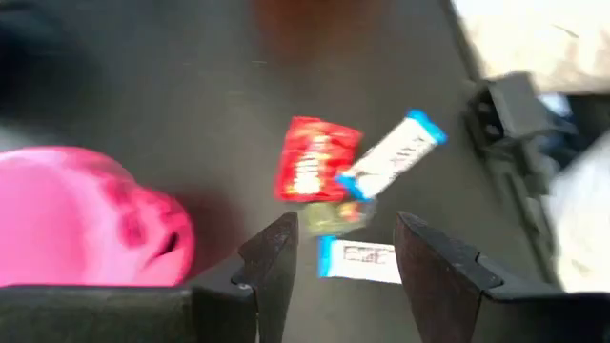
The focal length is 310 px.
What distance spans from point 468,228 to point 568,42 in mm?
349

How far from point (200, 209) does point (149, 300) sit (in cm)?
27.9

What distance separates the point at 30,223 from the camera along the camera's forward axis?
9.97 inches

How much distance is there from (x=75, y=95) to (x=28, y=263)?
206mm

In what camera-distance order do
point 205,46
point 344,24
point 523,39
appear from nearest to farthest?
point 344,24 < point 205,46 < point 523,39

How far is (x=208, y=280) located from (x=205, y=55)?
319mm

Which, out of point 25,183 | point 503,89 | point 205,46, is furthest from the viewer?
point 205,46

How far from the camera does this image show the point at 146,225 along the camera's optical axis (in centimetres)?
24.1

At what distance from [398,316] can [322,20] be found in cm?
28.0

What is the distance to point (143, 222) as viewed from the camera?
0.238m

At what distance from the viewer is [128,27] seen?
0.360 m

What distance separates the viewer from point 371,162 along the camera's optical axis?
0.873 ft

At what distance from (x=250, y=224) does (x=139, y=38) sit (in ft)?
0.842

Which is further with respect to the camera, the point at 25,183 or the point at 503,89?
the point at 25,183

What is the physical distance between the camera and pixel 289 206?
0.281 metres

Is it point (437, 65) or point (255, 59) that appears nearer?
point (437, 65)

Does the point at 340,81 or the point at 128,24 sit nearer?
the point at 340,81

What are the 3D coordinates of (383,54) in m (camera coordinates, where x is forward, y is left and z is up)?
(0.286, -0.070, 0.111)

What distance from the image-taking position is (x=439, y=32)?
27.7 cm

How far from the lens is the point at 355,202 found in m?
0.261

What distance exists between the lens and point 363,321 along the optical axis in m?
0.250

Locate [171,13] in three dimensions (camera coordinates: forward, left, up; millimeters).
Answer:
(349, 156, 184)

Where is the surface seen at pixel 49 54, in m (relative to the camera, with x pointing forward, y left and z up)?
(0.381, 0.323, 0.149)
